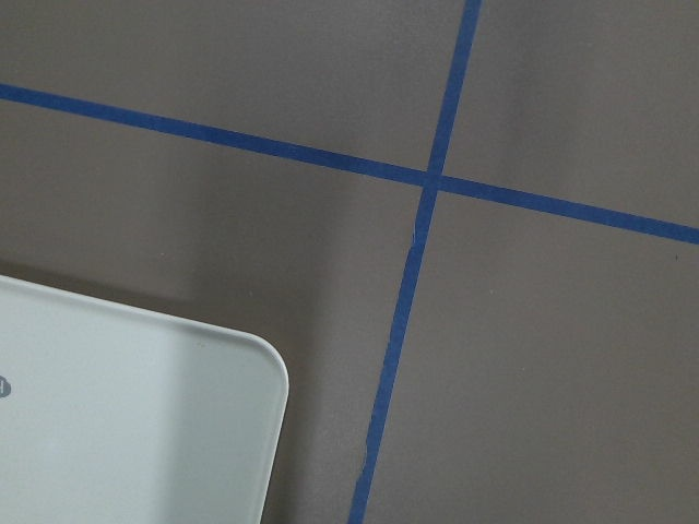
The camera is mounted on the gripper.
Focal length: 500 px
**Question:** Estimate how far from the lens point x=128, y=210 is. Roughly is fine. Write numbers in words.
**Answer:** Thirty-four centimetres.

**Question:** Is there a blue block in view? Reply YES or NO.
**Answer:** NO.

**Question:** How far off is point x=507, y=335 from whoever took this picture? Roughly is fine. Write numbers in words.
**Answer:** Thirty-three centimetres.

